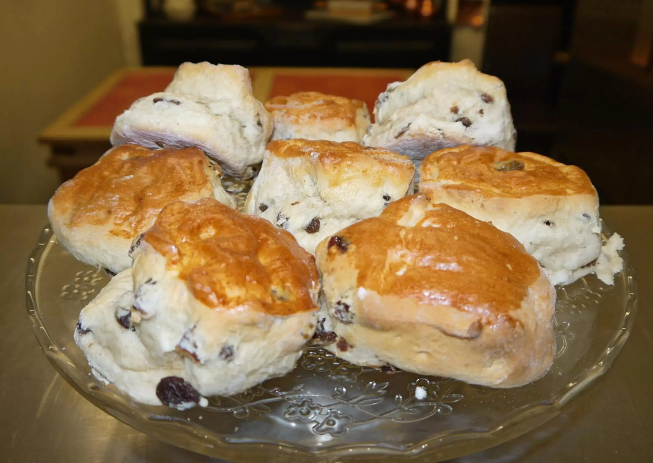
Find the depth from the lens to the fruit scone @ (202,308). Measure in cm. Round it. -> 21 cm
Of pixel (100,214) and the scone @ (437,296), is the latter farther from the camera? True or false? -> false
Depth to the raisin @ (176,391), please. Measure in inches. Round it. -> 9 in
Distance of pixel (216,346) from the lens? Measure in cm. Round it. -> 21 cm
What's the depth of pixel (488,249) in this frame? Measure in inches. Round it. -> 9 in
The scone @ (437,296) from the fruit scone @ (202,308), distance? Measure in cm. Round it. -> 7 cm
